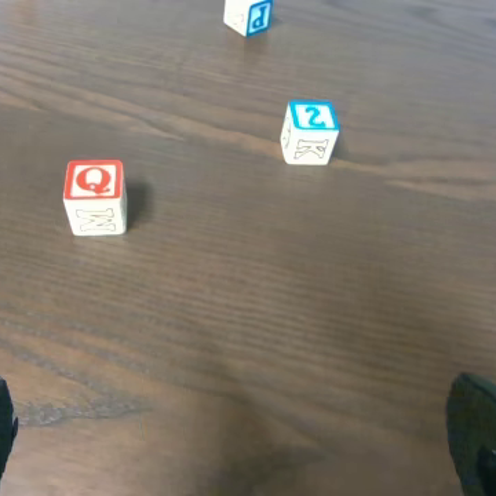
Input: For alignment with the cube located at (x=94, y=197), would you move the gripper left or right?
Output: Left.
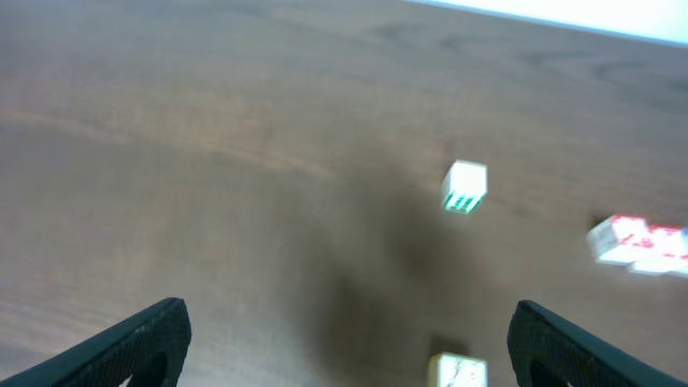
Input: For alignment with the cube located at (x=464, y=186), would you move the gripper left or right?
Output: Right.
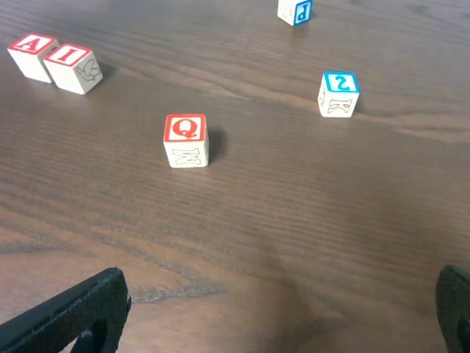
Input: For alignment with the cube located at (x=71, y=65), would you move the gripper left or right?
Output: Left.
